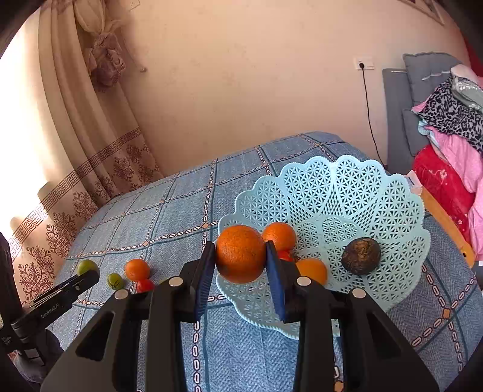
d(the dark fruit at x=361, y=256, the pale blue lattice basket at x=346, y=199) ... 3.9 inches
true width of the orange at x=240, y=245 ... 1.2 inches
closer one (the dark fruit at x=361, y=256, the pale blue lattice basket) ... the dark fruit
